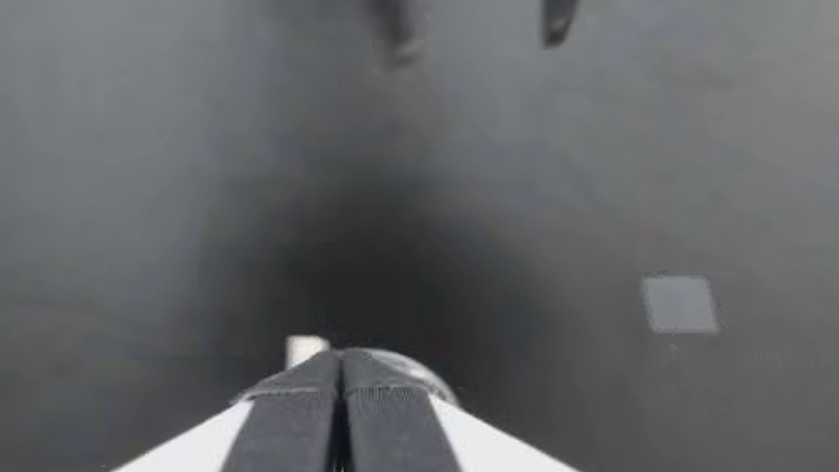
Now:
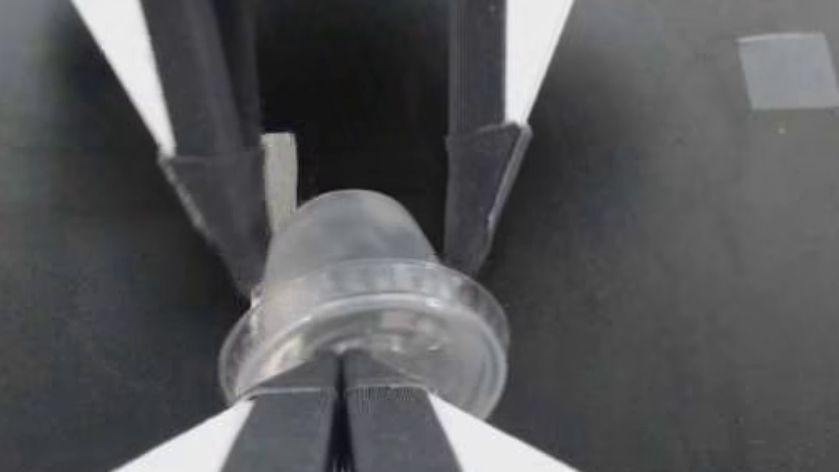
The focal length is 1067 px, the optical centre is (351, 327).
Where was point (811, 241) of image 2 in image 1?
[694, 426]
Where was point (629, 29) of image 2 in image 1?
[567, 271]
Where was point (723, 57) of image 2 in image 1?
[634, 293]
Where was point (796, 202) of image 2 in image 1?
[684, 398]
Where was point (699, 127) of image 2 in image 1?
[616, 343]
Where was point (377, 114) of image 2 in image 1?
[387, 327]
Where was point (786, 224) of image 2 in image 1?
[676, 414]
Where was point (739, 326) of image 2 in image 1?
out of view
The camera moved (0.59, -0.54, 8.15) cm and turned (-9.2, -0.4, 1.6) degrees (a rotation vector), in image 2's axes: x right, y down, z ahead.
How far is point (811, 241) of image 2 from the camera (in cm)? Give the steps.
Same point in image 1: (694, 426)
Lens distortion: small
Corrected for the turn = (694, 426) rotated by (9.2, 0.4, -1.6) degrees = (702, 245)
Disparity in x = 702 − 811 = -109 px
Pixels from centre = 702 − 351 = 351 px
Depth = (focal length × move right − pixels from centre × move ahead) ÷ disparity = (1067 × 0.59 − 351 × 8.15) ÷ (-109) = (629.53 − 2860.65) ÷ (-109) = -2231.12 ÷ (-109) = 20.5 cm
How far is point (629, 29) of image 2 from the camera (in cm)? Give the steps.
Same point in image 1: (567, 271)
Lens distortion: small
Corrected for the turn = (567, 271) rotated by (9.2, 0.4, -1.6) degrees = (576, 90)
Disparity in y = 90 − 29 = 61 px
Pixels from centre = 90 − 327 = -237 px
Depth = (focal length × move down − pixels from centre × move ahead) ÷ disparity = (1067 × (-0.54) − (-237) × 8.15) ÷ 61 = (-576.18 − (-1931.55)) ÷ 61 = 1355.37 ÷ 61 = 22.2 cm
